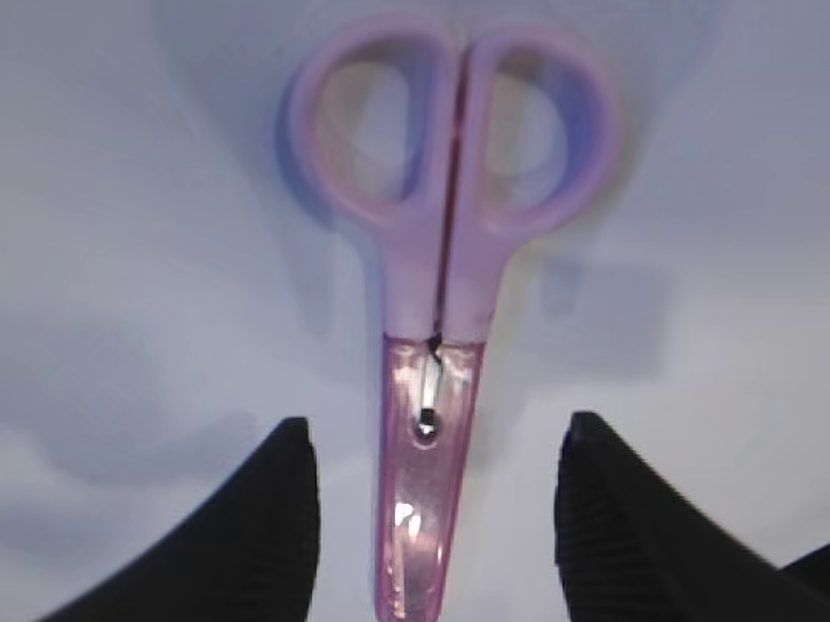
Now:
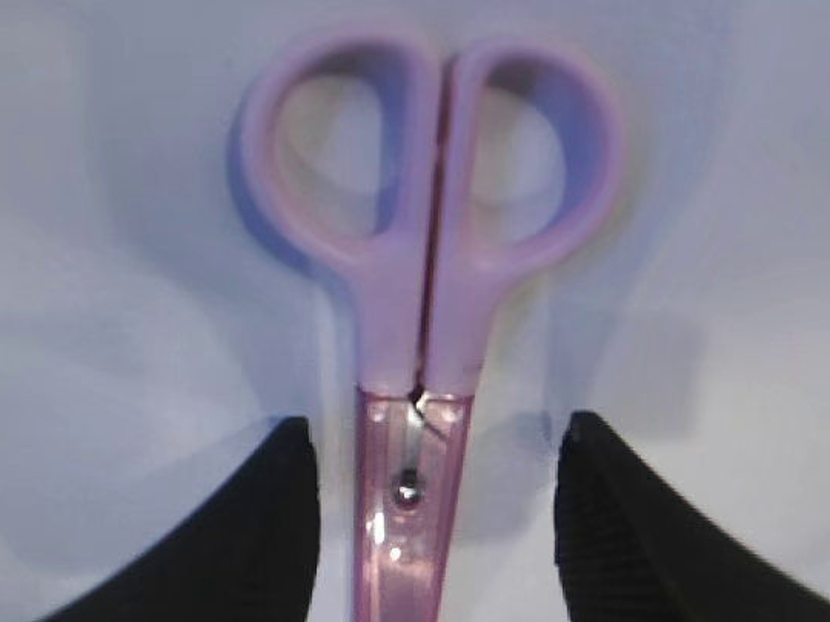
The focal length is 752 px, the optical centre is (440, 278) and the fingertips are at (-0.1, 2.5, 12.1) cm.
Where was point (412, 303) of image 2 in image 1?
[432, 260]
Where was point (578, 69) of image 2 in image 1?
[577, 58]
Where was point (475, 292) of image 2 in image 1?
[486, 251]
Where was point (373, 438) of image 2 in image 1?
[397, 378]
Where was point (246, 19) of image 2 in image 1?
[293, 14]
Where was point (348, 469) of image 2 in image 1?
[375, 408]
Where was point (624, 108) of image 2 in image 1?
[619, 92]
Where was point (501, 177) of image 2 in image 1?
[512, 150]
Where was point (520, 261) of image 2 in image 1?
[525, 226]
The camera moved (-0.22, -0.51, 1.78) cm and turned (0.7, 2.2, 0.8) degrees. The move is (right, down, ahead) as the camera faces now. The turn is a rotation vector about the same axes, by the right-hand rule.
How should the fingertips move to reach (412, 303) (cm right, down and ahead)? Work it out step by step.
Same point in image 1: (432, 260)
Lens distortion: small
Without the rotation = (432, 260) rotated by (-0.7, -2.2, -0.8) degrees = (403, 269)
Disparity in y = 269 − 303 = -34 px
Pixels from centre = 269 − 278 = -9 px
Depth = (focal length × move down − pixels from centre × move ahead) ÷ disparity = (752 × (-0.51) − (-9) × 1.78) ÷ (-34) = (-383.52 − (-16.02)) ÷ (-34) = -367.5 ÷ (-34) = 10.8 cm
Right of the camera = (x − centre x) × depth ÷ focal length = (412 − 440) × 10.8 ÷ 752 = -0.4 cm
Down from the camera = (y − centre y) × depth ÷ focal length = (303 − 278) × 10.8 ÷ 752 = 0.4 cm
Offset = (right, down, depth) − fingertips = (-0.4, 0.4, 10.8) − (-0.1, 2.5, 12.1) = (-0.3, -2.1, -1.3) cm
Is that point where the fingertips would close? no
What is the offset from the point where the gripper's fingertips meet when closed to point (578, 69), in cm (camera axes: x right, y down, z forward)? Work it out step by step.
Same point in image 1: (577, 58)
Lens distortion: small
Without the rotation = (577, 58) rotated by (-0.7, -2.2, -0.8) degrees = (544, 68)
Disparity in x = 544 − 578 = -34 px
Pixels from centre = 544 − 440 = 104 px
Depth = (focal length × move right − pixels from centre × move ahead) ÷ disparity = (752 × (-0.22) − 104 × 1.78) ÷ (-34) = (-165.44 − 185.12) ÷ (-34) = -350.56 ÷ (-34) = 10.3 cm
Right of the camera = (x − centre x) × depth ÷ focal length = (578 − 440) × 10.3 ÷ 752 = 1.9 cm
Down from the camera = (y − centre y) × depth ÷ focal length = (69 − 278) × 10.3 ÷ 752 = -2.9 cm
Offset = (right, down, depth) − fingertips = (1.9, -2.9, 10.3) − (-0.1, 2.5, 12.1) = (2.0, -5.4, -1.8) cm
Is that point where the fingertips would close? no
